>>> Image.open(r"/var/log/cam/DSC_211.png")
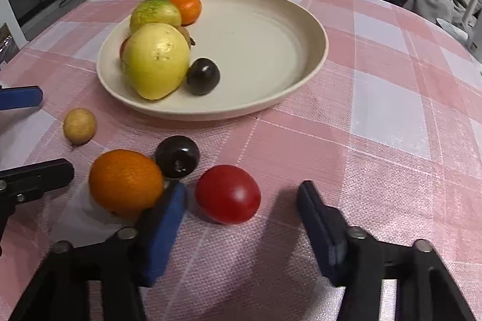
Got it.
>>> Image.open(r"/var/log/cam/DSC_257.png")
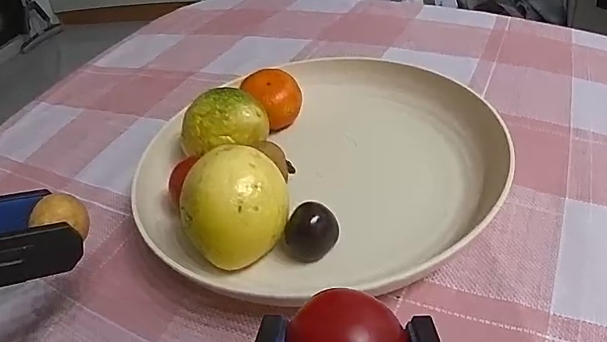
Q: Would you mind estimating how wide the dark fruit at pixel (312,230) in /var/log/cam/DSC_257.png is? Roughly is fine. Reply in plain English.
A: The span of the dark fruit at pixel (312,230) in /var/log/cam/DSC_257.png from edge to edge is 24 mm.
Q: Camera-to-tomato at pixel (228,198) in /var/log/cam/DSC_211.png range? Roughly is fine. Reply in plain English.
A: The tomato at pixel (228,198) in /var/log/cam/DSC_211.png appears at a camera distance of 106 mm.
